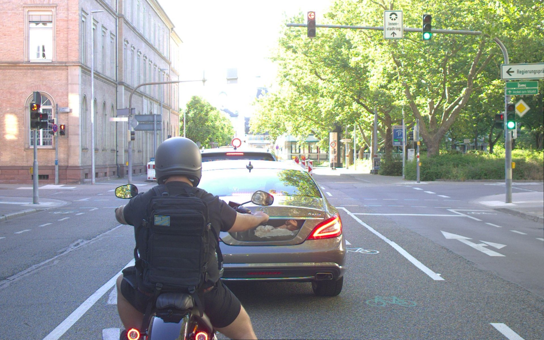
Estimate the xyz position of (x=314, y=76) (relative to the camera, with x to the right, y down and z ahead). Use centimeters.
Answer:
(355, -709, 7690)

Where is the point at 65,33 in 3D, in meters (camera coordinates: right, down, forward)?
(-10.17, -6.56, 48.29)

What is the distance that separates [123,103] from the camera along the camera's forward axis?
196 ft

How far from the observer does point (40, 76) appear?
159 feet

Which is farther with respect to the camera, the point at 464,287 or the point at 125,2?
the point at 125,2

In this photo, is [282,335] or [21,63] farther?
[21,63]

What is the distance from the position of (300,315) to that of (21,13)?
42.0 meters

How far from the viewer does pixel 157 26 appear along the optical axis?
7621cm

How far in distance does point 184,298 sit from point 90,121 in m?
44.9

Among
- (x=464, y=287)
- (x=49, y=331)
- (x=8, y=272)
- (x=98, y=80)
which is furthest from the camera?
(x=98, y=80)

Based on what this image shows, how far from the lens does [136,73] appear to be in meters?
63.4

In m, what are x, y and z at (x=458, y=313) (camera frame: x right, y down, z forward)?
(1.82, 1.41, 9.39)

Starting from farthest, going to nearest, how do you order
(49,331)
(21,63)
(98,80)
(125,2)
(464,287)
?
(125,2) > (98,80) > (21,63) > (464,287) > (49,331)

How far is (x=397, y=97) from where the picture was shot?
225 ft

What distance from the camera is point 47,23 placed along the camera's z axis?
48916mm

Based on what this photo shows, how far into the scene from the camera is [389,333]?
27.5 feet

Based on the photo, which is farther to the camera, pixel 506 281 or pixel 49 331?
pixel 506 281

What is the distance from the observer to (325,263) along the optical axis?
915cm

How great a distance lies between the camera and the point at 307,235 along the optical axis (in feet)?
30.2

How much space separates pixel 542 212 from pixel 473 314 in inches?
637

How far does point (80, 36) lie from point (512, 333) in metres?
42.2

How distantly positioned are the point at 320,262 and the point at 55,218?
15.7m

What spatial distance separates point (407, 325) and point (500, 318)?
964mm
